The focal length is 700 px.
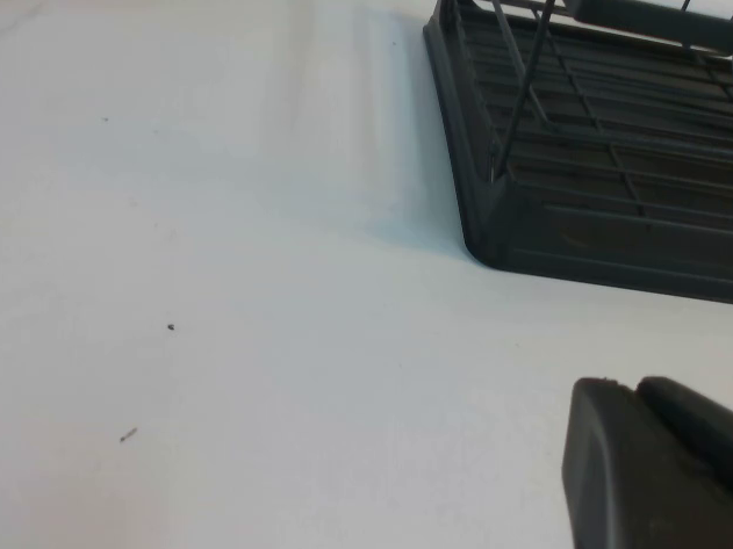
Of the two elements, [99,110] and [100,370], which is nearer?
[100,370]

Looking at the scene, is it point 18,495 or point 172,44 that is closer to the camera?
point 18,495

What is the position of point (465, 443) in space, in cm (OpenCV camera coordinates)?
(3.8, 6.6, 27.2)

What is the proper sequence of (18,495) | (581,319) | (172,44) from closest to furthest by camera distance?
(18,495) < (581,319) < (172,44)

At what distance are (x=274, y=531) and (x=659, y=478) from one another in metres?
0.172

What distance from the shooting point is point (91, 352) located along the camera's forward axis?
0.281 metres

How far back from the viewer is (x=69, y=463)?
24.3cm

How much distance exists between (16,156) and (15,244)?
0.074 m

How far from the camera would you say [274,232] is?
1.169 feet

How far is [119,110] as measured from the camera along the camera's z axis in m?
0.424

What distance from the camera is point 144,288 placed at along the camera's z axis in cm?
31.3

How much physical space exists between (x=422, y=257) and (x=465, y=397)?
91 mm

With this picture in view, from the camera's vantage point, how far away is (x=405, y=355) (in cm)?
30.4

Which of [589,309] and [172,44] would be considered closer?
[589,309]

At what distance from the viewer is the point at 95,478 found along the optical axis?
23.9cm

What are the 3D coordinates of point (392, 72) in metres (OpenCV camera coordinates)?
(0.019, -0.149, 0.523)

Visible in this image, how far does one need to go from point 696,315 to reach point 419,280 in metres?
0.138

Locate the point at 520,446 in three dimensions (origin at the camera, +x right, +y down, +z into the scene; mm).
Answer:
(60, 67, 275)

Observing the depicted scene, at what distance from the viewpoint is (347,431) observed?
10.60 inches

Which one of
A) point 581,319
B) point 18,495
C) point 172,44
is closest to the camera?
point 18,495

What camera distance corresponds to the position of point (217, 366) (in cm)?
28.4

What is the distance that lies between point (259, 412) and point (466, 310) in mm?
114
